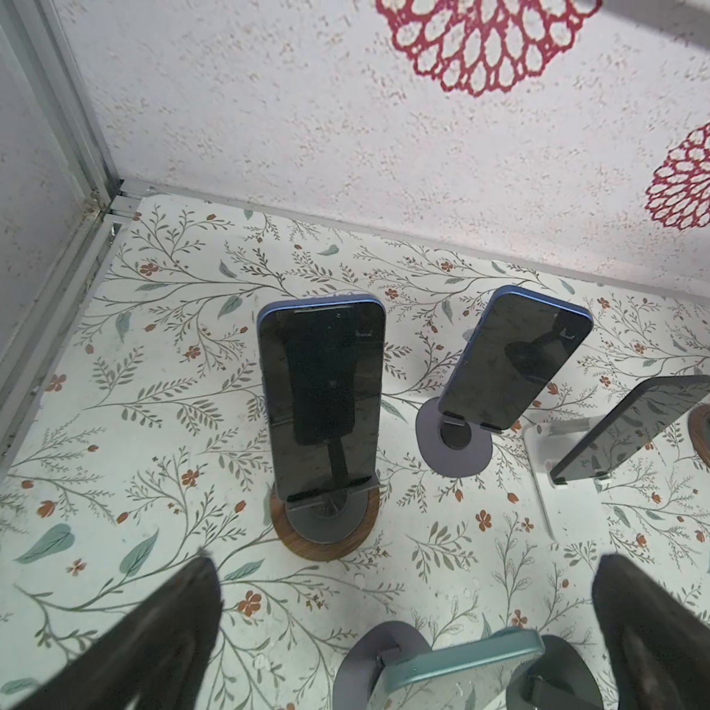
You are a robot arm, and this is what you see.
Which way the grey round phone stand @ (457,447) moves to reach the dark phone @ (662,397), left or right in the image: right.
In the image, the sideways direction away from the teal phone @ (453,678) for the gripper is left.
Distance to the camera of the dark phone @ (662,397), compared with the teal phone @ (453,678): farther.
